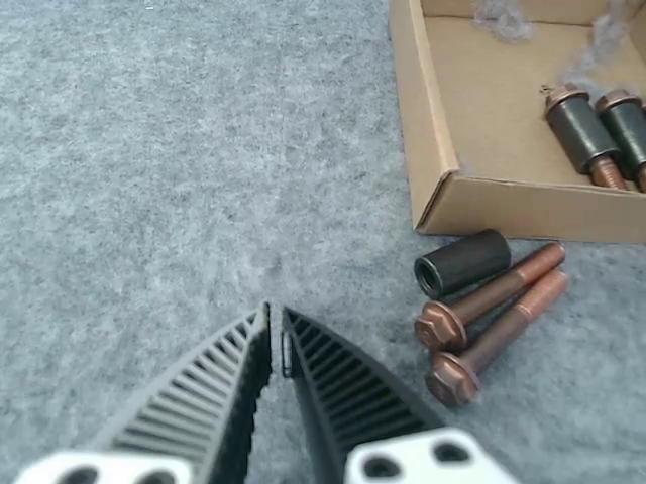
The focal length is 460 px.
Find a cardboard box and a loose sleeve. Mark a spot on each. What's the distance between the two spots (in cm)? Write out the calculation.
Cardboard box: at (526, 207), depth ≈ 17.9 cm
Loose sleeve: at (461, 262), depth ≈ 17.3 cm
Offset in the image plane ≈ 3.4 cm
Depth offset = 17.9 − 17.3 = 0.6 cm
Total distance = √(offset in the image plane² + depth offset²) = √(3.4² + 0.6²) = 3.5 cm
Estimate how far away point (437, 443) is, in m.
0.074
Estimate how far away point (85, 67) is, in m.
0.237
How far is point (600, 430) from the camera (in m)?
0.164
